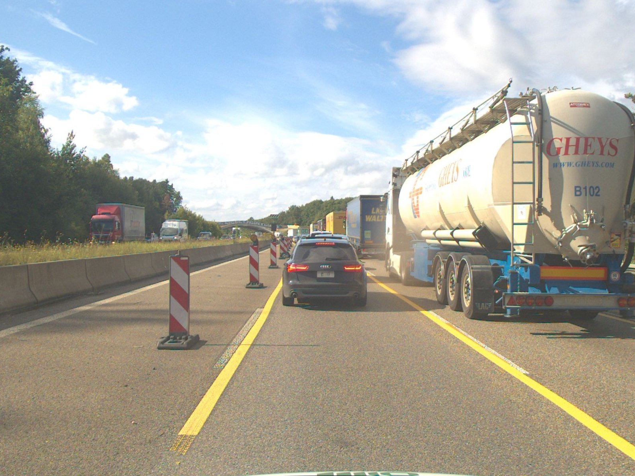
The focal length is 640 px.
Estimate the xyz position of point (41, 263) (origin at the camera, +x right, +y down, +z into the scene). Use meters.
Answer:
(-6.24, 0.55, 14.69)

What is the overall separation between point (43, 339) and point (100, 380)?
2877 millimetres

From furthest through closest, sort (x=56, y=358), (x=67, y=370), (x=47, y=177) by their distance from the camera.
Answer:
1. (x=47, y=177)
2. (x=56, y=358)
3. (x=67, y=370)

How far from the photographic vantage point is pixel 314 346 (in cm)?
892

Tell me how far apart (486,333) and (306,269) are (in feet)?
14.7

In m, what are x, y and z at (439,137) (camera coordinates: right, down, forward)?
(2.91, -2.29, 15.15)

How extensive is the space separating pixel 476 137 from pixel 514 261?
2.71 meters

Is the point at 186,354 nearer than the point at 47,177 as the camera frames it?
Yes

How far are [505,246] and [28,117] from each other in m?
61.3

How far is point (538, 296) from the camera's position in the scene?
9808mm

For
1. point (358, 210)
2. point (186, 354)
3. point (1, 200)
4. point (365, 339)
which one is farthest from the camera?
point (1, 200)

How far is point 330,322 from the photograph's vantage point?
37.2 feet

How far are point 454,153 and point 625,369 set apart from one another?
25.5 ft

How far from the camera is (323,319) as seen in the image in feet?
38.3

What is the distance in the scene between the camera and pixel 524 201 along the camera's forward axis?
983 cm

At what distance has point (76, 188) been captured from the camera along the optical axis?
8008cm

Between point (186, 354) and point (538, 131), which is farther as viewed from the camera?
point (538, 131)

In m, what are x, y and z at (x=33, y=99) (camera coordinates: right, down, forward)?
(-28.30, -13.17, 64.63)

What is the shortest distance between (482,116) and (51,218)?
214 feet

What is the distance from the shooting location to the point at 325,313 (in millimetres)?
12784

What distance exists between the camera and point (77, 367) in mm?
7385

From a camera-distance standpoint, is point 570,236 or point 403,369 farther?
point 570,236

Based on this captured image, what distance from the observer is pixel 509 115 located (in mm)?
10490
